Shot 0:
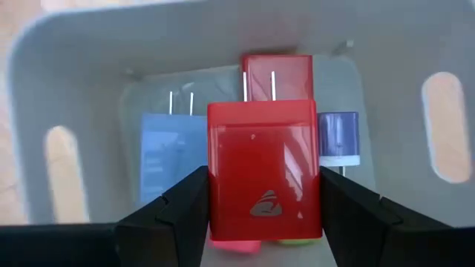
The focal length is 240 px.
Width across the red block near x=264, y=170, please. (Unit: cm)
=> Around 4.1 centimeters across.
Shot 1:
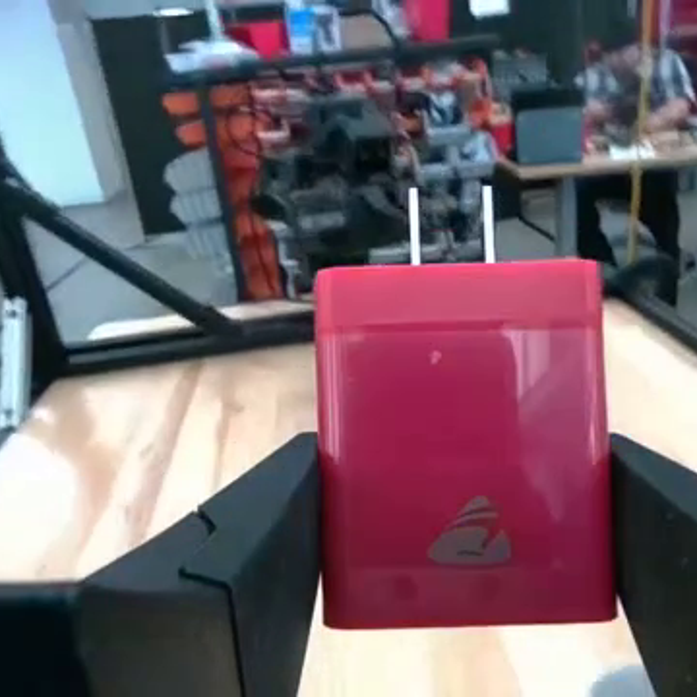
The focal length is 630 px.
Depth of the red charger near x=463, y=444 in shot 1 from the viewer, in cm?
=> Looks like 9.2 centimeters.
